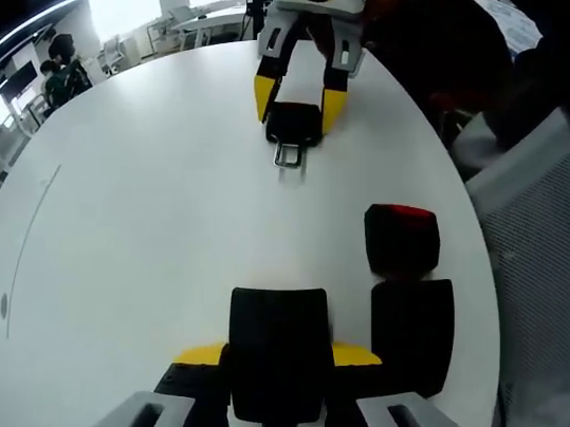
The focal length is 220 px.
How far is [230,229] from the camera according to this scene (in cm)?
16.3

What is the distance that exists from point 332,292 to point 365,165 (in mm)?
123

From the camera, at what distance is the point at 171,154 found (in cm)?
20.6

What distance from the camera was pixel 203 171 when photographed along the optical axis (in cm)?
19.2

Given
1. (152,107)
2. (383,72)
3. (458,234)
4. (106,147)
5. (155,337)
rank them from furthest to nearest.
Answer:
(383,72) > (152,107) > (106,147) > (458,234) > (155,337)

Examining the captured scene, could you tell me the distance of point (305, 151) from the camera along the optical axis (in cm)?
20.6

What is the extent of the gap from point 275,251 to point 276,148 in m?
0.096

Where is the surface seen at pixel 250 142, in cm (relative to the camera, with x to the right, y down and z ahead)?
(-3.4, -7.1, 21.2)

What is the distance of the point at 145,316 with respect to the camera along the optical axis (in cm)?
12.5

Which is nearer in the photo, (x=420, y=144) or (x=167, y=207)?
(x=167, y=207)

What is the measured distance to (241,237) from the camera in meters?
0.160

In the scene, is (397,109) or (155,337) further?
(397,109)

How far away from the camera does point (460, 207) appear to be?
18.1 cm

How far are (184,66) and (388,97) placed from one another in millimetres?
385

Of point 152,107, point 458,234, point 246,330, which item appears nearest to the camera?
point 246,330

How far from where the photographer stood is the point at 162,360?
4.34 inches

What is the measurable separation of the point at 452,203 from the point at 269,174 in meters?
0.185

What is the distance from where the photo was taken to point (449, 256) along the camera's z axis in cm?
15.4

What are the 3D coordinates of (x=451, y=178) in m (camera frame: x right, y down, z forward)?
(0.187, -0.045, 0.201)

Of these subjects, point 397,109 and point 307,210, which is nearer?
point 307,210

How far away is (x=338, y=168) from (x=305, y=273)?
10.1cm

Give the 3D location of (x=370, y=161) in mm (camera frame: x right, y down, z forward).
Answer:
(83, -52, 203)

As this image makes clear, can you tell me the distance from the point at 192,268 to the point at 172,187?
8.2 centimetres
